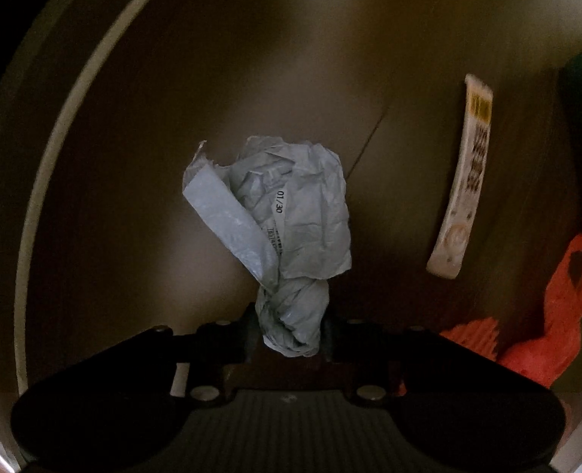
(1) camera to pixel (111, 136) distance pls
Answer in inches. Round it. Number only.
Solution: 7
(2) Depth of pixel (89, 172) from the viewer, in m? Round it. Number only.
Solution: 0.17
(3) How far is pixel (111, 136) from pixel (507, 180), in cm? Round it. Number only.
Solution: 31
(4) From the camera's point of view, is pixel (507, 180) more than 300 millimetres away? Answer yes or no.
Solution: no
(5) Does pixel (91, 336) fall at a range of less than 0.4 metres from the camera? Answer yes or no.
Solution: yes
